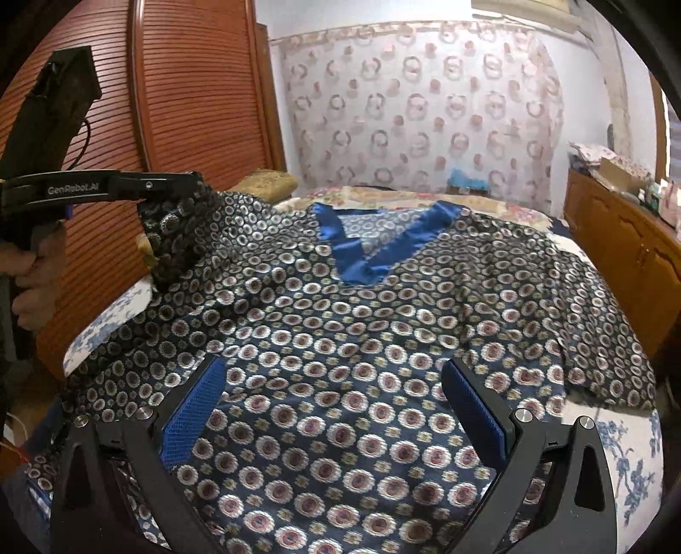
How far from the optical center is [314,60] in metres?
1.575

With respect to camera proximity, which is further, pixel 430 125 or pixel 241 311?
pixel 430 125

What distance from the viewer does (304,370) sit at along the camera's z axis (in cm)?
17.9

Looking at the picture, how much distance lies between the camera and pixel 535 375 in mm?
129

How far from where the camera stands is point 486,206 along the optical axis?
1.143 metres

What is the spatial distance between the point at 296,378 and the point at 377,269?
160 mm

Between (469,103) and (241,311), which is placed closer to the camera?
(241,311)

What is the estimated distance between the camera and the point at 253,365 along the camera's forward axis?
0.191 m

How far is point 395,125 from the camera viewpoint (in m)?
1.720

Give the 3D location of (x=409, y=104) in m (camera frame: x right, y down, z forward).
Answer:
(0.569, -1.334, 1.582)

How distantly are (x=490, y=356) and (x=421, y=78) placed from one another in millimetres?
2078

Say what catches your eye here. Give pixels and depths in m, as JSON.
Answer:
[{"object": "blue satin V-neck", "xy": [375, 252], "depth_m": 0.318}, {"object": "wooden slatted wardrobe", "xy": [179, 107], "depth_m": 0.712}, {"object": "navy patterned shirt", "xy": [341, 324], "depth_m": 0.222}]

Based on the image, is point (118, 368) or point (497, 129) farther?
point (497, 129)

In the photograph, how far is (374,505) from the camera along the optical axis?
9.7 cm

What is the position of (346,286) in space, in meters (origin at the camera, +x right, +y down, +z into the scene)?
(0.014, 0.004, 0.268)

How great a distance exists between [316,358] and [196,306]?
0.421ft

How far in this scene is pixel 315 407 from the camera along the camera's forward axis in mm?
148

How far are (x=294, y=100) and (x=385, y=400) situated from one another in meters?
2.374
